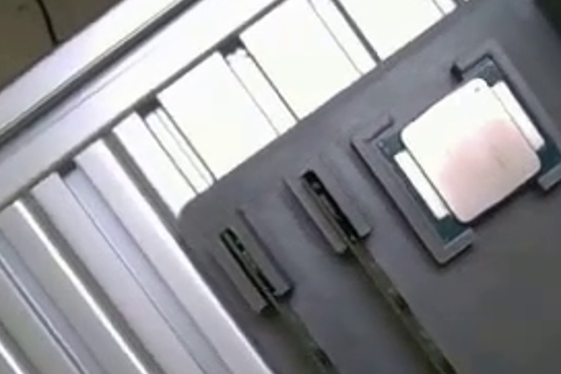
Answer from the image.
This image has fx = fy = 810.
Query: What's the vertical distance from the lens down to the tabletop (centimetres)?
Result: 32.1 cm
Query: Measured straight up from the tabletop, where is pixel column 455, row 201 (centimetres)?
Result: 2.3 cm
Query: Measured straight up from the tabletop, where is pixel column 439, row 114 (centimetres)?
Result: 2.3 cm
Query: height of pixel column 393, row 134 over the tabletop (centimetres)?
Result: 1.9 cm
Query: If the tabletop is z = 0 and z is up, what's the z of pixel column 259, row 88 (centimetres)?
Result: 0.0 cm
